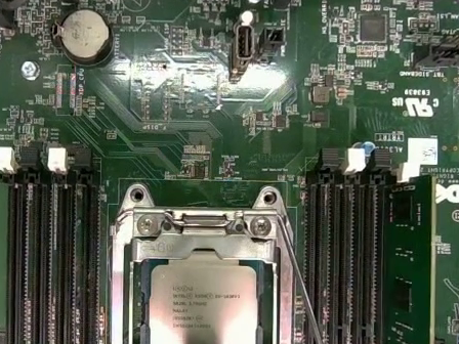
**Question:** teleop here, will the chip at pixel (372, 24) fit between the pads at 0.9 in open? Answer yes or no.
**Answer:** yes

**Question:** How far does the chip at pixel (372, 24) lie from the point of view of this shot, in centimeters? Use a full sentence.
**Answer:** Relative to the camera, the chip at pixel (372, 24) sits at a depth of 17.3 cm.

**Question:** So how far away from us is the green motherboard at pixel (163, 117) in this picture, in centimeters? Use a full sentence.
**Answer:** The green motherboard at pixel (163, 117) lies at roughly 17.1 cm from the camera.

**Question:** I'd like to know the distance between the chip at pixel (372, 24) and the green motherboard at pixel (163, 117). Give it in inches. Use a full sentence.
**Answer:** The straight-line distance between the chip at pixel (372, 24) and the green motherboard at pixel (163, 117) is 3.9 in.

